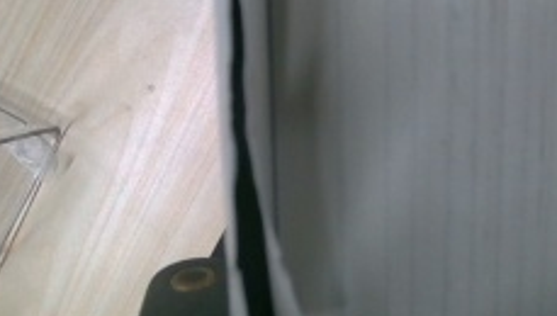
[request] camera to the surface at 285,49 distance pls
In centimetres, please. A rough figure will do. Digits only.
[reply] 6
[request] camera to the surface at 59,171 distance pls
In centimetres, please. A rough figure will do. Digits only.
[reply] 28
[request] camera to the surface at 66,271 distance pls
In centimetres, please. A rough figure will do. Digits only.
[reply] 29
